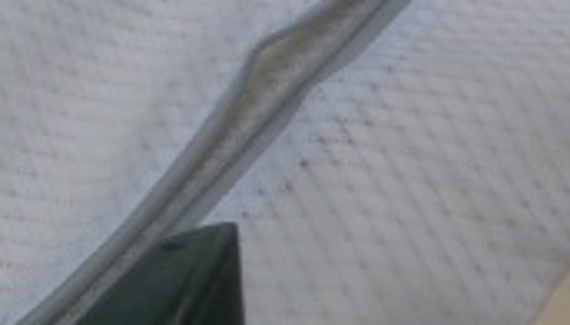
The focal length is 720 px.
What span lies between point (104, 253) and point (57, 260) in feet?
0.040

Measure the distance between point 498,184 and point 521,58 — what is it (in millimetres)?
39

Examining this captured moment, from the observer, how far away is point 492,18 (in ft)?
0.645

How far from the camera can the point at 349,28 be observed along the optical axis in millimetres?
202

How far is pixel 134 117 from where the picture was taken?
0.662 feet

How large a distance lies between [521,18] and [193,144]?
0.095m

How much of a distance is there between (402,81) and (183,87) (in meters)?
0.059

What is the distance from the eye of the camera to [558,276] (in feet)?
0.518

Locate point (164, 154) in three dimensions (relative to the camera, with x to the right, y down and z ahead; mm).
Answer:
(-30, -2, 194)

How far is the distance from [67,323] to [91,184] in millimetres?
37

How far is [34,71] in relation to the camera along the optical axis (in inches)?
8.43

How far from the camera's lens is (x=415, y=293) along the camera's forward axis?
0.162m

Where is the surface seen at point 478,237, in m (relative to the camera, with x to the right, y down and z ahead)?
(0.046, 0.018, 0.166)

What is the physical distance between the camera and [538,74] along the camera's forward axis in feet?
0.606

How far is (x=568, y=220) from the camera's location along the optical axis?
0.164m

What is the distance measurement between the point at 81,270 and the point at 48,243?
0.043 ft

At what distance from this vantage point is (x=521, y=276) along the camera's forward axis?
0.159 m

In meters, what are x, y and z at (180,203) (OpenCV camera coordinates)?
(-0.025, 0.011, 0.186)
